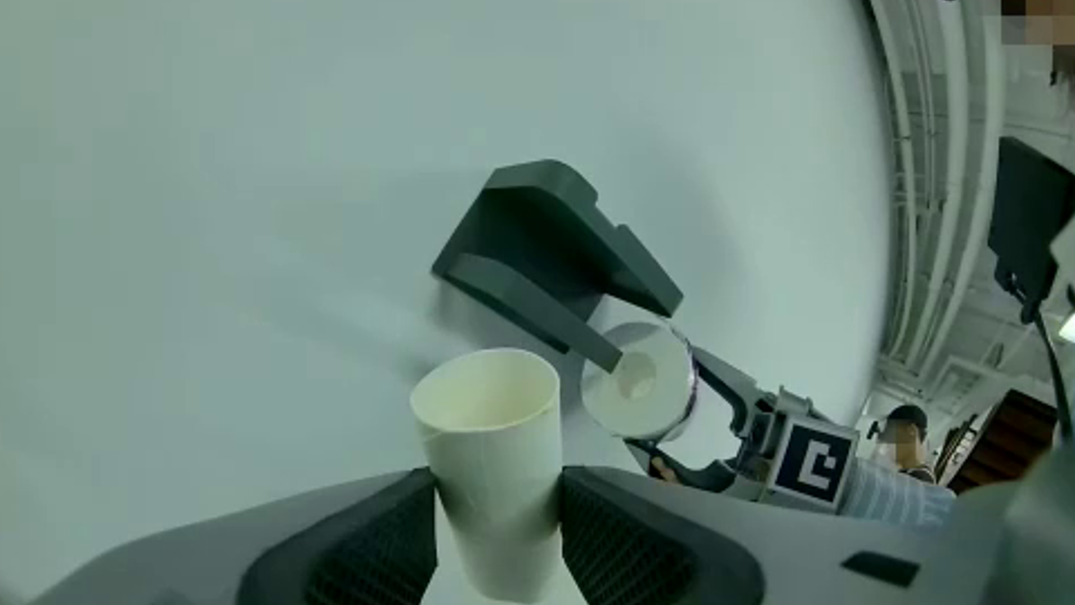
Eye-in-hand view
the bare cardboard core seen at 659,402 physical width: 9.6 cm.
